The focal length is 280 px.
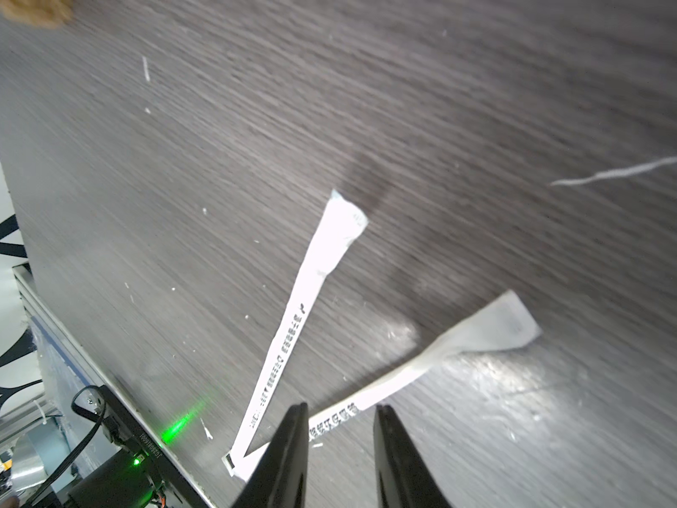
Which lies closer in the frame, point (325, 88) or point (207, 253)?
point (325, 88)

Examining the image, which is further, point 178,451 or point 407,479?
point 178,451

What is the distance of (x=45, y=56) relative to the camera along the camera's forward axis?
18.5 centimetres

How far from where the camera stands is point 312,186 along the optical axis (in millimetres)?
110

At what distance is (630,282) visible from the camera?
70 mm

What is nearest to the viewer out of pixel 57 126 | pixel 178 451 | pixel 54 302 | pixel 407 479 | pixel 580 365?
pixel 407 479

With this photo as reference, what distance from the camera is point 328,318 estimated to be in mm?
127

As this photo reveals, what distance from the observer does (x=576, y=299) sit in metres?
0.077

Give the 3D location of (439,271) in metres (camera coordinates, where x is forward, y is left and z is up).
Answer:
(0.095, -0.034, -0.005)

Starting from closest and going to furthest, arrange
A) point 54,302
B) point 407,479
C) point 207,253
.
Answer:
point 407,479
point 207,253
point 54,302

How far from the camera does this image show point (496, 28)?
0.069 metres

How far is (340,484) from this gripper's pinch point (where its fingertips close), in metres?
0.098

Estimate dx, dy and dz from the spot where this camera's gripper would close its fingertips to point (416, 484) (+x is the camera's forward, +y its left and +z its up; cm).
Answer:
(-3.6, -1.3, 0.6)

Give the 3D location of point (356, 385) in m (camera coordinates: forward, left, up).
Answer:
(0.131, -0.008, -0.057)

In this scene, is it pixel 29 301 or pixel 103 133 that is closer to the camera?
pixel 103 133

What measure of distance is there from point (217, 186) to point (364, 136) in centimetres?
8.0

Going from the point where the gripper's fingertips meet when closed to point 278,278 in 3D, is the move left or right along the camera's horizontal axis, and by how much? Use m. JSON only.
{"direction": "left", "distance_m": 0.032}

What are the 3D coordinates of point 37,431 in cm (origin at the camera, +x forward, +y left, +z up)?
(61.2, 63.3, -34.9)

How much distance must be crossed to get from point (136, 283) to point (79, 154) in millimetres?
91

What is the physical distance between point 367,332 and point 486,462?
0.212 feet

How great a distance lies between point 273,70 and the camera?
0.104 meters

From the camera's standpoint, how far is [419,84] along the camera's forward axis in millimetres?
81

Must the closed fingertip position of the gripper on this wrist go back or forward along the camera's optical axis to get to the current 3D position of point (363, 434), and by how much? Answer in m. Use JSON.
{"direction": "forward", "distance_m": 0.044}

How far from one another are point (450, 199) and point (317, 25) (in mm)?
67

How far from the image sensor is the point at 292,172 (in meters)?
0.114

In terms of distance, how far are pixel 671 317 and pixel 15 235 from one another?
0.610 metres

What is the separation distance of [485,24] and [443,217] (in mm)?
47
